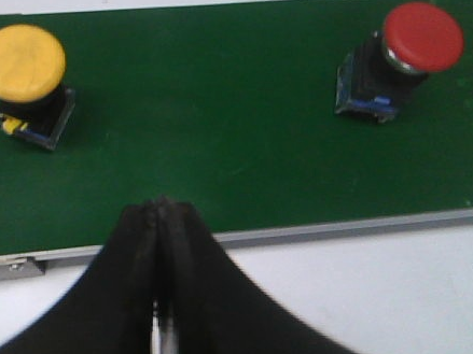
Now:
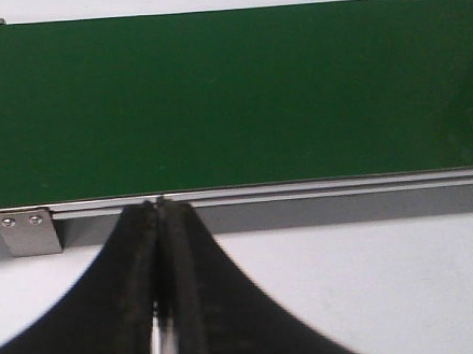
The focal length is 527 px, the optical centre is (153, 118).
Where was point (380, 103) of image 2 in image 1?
[398, 126]
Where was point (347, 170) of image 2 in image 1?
[359, 210]
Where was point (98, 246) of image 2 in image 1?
[83, 268]
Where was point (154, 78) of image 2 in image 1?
[148, 90]
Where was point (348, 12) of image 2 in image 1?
[368, 6]
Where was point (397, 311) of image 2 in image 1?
[390, 334]
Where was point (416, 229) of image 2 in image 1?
[414, 244]
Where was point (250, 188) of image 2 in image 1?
[255, 231]
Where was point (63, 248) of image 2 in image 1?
[44, 270]
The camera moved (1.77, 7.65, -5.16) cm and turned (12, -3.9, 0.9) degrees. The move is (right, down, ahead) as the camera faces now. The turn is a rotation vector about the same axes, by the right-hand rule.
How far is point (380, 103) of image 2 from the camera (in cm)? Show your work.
Match in image 1: (398, 126)
Lens distortion: small
Without the rotation = (398, 126) rotated by (-12, 3.9, -0.9) degrees = (451, 236)
Disparity in y = 236 − 103 = 133 px
Pixels from centre = 236 − 118 = 118 px
Depth = (focal length × move down − pixels from centre × move ahead) ÷ disparity = (527 × 7.65 − 118 × (-5.16)) ÷ 133 = (4031.55 − (-608.88)) ÷ 133 = 4640.43 ÷ 133 = 34.9 cm
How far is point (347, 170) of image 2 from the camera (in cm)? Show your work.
Match in image 1: (359, 210)
Lens distortion: small
Without the rotation = (359, 210) rotated by (-12, 3.9, -0.9) degrees = (419, 331)
Disparity in y = 331 − 170 = 161 px
Pixels from centre = 331 − 118 = 213 px
Depth = (focal length × move down − pixels from centre × move ahead) ÷ disparity = (527 × 7.65 − 213 × (-5.16)) ÷ 161 = (4031.55 − (-1099.08)) ÷ 161 = 5130.63 ÷ 161 = 31.9 cm
